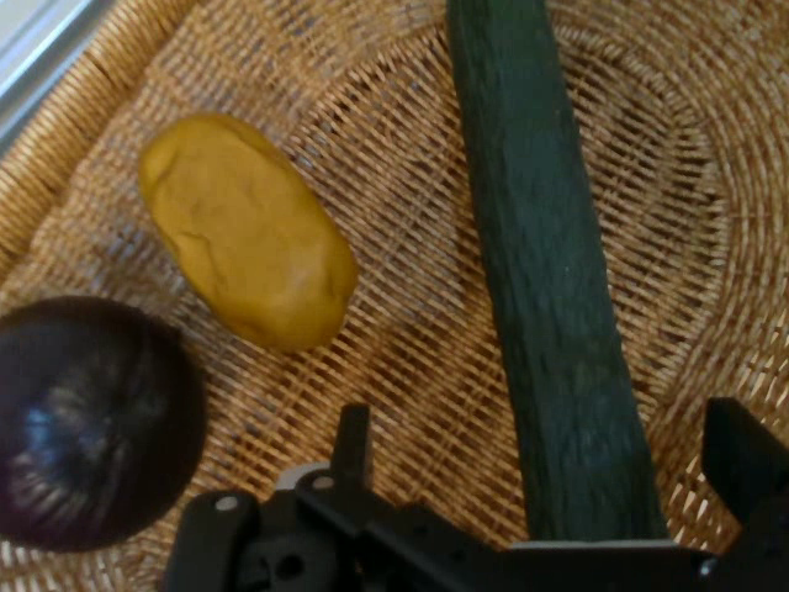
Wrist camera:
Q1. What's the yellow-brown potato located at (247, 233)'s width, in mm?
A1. 50 mm.

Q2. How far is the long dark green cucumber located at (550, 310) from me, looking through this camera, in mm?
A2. 218 mm.

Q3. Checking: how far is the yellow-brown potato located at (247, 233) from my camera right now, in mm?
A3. 238 mm.

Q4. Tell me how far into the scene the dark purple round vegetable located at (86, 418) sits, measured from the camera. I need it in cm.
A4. 22.0 cm.

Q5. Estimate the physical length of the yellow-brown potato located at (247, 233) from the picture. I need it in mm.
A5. 90 mm.

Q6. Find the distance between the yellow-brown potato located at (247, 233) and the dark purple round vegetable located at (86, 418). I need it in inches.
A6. 2.9 in.

